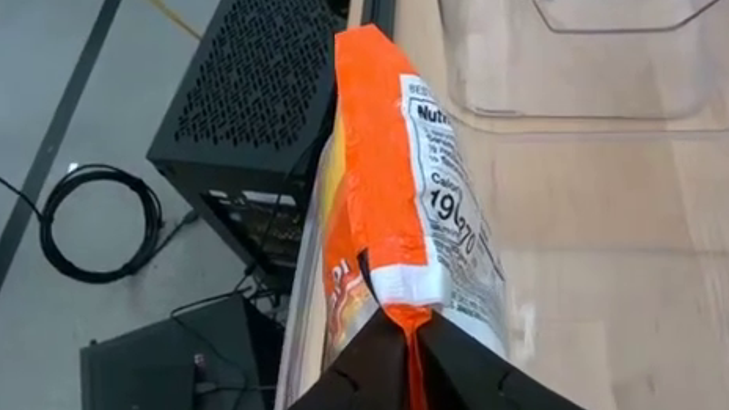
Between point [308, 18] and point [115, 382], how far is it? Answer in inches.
23 inches
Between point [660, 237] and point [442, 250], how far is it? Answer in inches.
8 inches
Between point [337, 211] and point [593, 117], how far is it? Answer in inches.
9 inches
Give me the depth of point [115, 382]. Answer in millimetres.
615 millimetres
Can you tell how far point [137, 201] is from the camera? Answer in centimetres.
130 centimetres
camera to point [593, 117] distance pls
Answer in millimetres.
297 millimetres
